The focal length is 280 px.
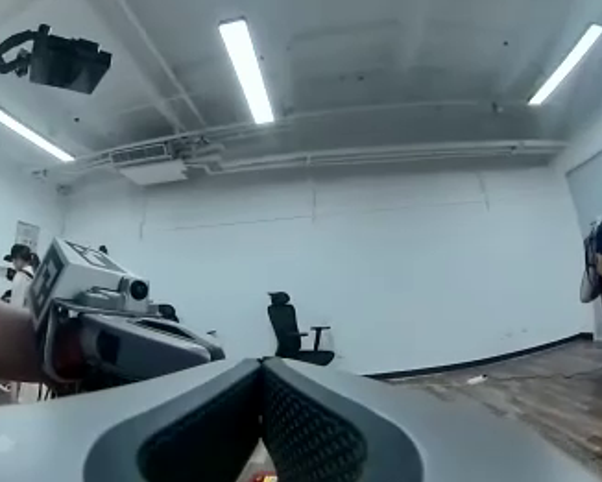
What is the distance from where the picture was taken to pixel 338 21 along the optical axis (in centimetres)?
242.4

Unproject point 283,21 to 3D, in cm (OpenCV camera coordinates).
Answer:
(-11.9, -220.1, 234.5)

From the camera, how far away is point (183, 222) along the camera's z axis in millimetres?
3846

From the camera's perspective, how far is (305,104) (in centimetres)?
359.4

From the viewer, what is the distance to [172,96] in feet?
9.48

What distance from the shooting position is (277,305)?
125.89 inches

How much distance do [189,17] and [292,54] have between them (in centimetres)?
119.7

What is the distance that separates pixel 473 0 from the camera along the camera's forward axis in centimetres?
217.9

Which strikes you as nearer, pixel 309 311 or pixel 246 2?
pixel 246 2

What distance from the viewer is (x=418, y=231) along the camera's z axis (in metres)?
3.61

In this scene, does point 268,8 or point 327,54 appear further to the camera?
point 327,54

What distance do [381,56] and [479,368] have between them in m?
3.98

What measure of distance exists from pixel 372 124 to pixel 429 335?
2954mm

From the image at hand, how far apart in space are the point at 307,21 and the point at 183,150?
2.24 meters

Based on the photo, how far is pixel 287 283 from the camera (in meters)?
3.58

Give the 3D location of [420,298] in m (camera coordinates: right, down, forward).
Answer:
(1.511, 0.727, 3.451)

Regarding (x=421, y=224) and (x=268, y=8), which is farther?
(x=421, y=224)

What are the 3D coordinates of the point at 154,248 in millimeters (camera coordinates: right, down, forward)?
(-2163, 129, 3790)

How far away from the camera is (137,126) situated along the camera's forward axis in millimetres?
3298

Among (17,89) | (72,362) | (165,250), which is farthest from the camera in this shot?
(165,250)

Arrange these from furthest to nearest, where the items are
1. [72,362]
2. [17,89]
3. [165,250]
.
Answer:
[165,250], [17,89], [72,362]

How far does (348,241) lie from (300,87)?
2078 millimetres

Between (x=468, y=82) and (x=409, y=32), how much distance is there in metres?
1.38
